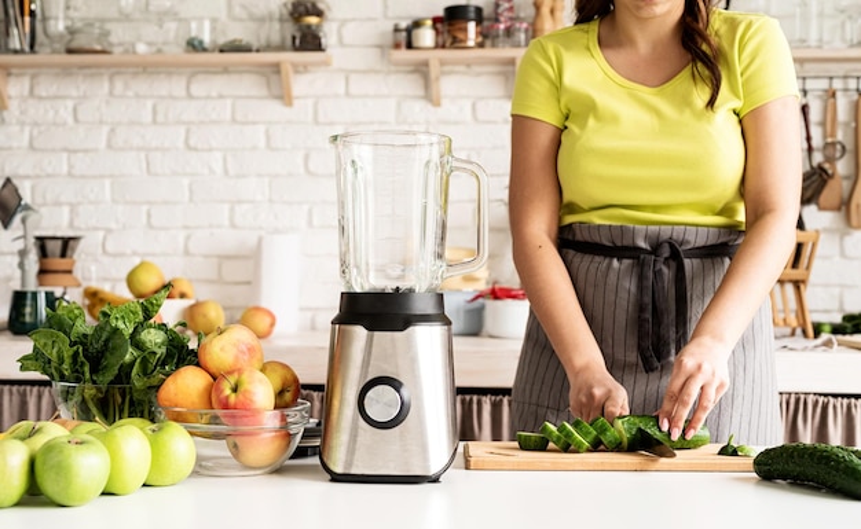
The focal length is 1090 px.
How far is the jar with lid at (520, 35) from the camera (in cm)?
320.9
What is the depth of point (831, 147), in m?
3.254
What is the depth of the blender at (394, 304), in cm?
114.0
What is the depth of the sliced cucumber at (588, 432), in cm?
127.7
